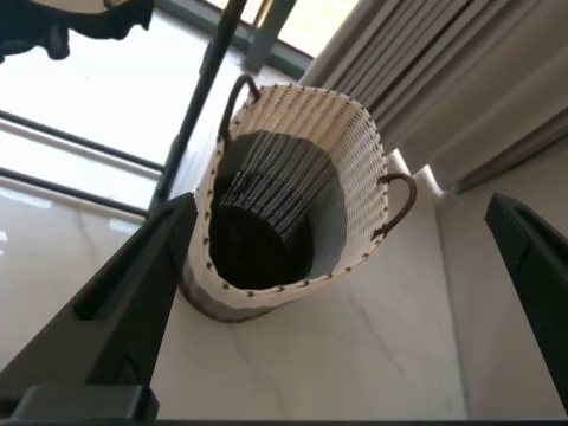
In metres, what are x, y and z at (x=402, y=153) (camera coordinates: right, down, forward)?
(0.496, -0.248, 1.560)

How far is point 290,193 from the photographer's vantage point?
3.760 feet

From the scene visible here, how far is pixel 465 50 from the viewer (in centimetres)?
125.2

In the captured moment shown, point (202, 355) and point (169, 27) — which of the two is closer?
point (202, 355)

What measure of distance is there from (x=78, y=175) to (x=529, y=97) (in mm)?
1447

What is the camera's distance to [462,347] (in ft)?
4.533

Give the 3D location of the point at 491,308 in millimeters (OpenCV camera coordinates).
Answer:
(750, 344, 1322)

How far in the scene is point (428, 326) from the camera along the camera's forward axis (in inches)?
54.32

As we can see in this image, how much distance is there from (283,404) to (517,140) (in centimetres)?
122.7

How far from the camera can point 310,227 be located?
114.5cm

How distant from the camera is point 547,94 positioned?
123.8 cm

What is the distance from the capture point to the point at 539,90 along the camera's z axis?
1238 millimetres

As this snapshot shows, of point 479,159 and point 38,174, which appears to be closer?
point 38,174

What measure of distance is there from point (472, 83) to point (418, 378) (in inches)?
41.17

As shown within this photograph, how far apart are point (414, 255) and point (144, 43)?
1.246 metres

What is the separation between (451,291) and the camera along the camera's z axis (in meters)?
1.484

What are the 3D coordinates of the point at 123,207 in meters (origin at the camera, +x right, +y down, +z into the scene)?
(-0.435, -0.014, 1.072)

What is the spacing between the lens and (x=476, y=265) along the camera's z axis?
142.2cm

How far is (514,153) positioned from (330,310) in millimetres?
944

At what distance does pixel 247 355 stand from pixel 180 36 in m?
1.113
